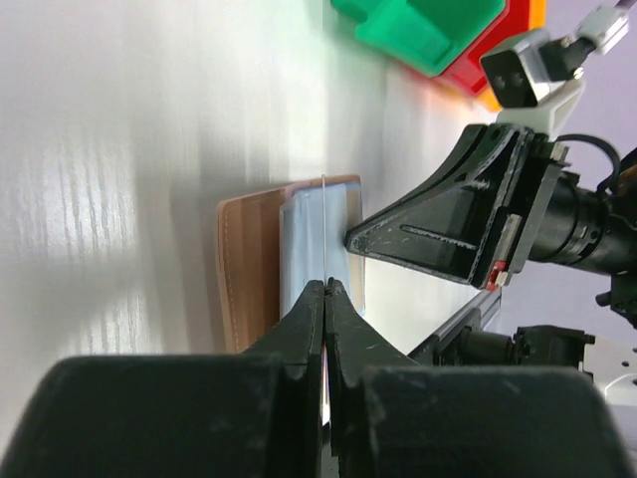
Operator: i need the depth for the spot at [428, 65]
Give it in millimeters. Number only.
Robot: 288
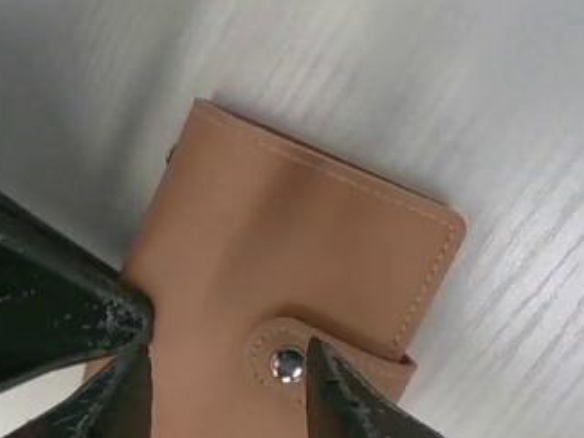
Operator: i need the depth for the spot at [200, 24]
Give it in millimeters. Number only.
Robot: 190
